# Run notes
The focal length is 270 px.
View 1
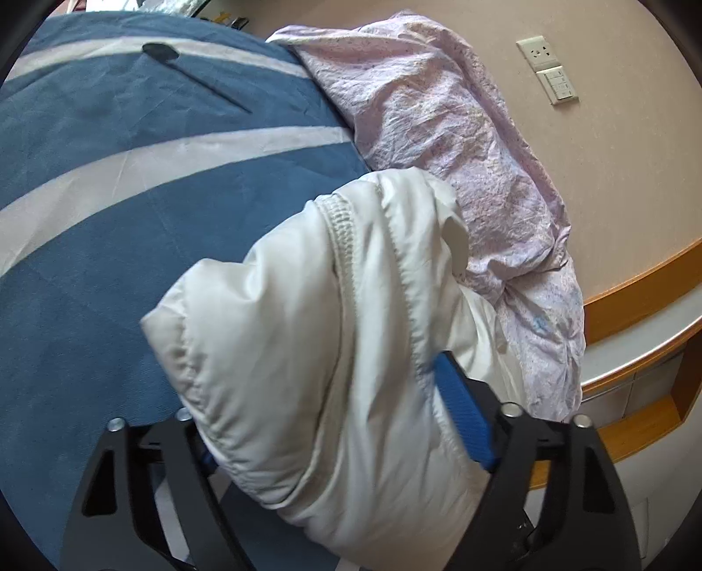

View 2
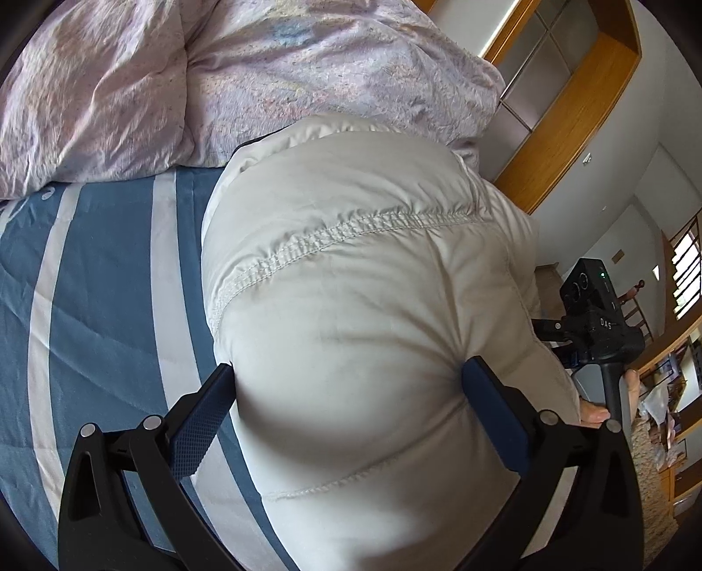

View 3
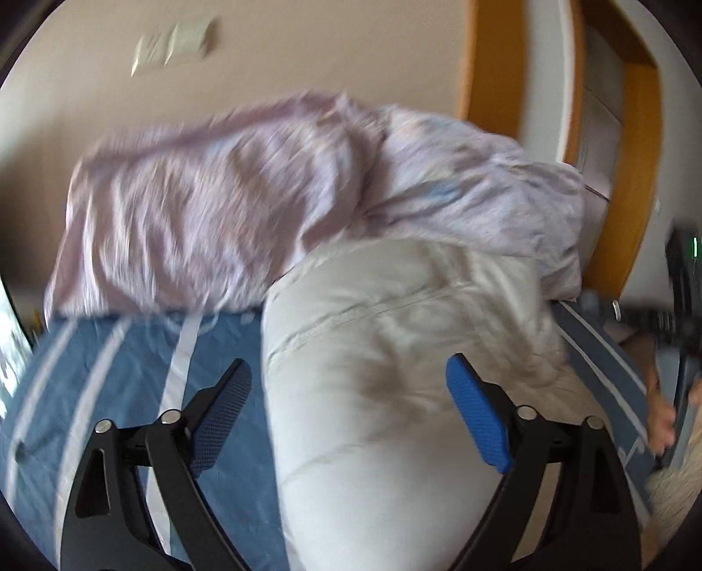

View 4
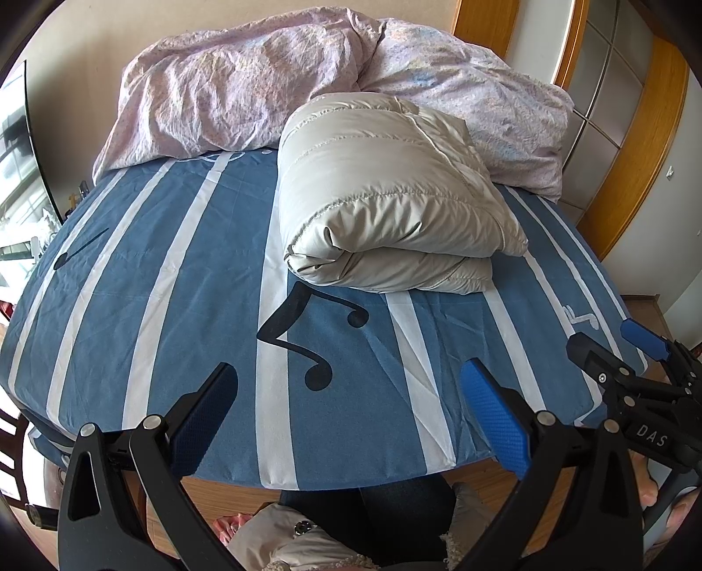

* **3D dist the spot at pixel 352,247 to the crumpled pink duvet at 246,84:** 0.435 m
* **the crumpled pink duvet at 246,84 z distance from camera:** 0.375 m
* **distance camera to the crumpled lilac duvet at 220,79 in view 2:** 0.228 m
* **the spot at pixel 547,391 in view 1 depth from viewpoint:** 0.517 m
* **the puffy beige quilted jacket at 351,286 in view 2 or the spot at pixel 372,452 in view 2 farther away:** the puffy beige quilted jacket at 351,286 in view 2
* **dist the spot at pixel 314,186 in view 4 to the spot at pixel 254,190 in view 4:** 0.222 m
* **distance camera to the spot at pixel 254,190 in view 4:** 0.385 m
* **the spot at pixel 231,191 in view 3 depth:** 0.320 m
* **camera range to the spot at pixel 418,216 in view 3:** 0.431 m
